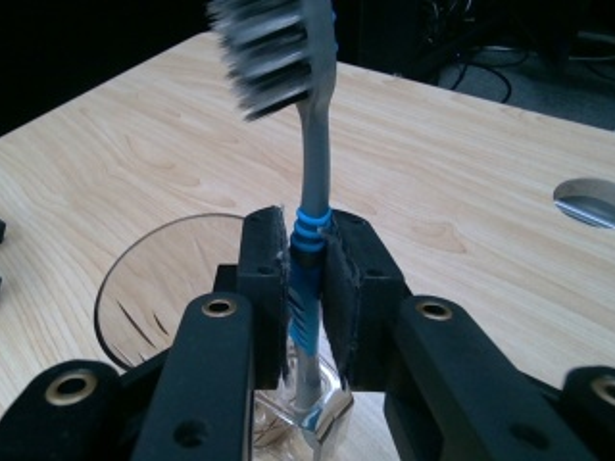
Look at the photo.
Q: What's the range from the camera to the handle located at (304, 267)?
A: It's roughly 100 millimeters from the lens.
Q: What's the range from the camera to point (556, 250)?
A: It's roughly 275 millimeters from the lens.
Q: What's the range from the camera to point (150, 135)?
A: It's roughly 429 millimeters from the lens.
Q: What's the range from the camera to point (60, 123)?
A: It's roughly 472 millimeters from the lens.
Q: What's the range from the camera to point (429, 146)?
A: It's roughly 361 millimeters from the lens.
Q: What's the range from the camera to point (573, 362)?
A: It's roughly 226 millimeters from the lens.
